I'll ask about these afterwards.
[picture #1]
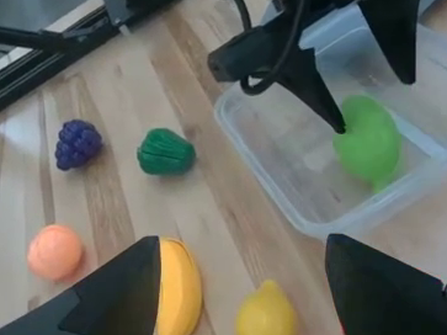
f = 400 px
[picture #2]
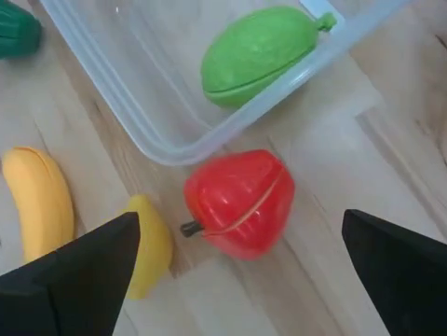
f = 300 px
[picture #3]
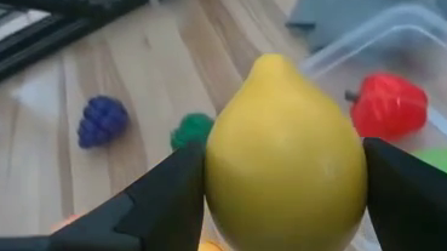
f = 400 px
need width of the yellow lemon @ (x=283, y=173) roughly 0.043 m
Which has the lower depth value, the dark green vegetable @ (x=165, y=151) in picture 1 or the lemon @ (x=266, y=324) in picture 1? The lemon.
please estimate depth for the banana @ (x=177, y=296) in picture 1 The camera is 0.310 m from the banana @ (x=177, y=296) in picture 1.
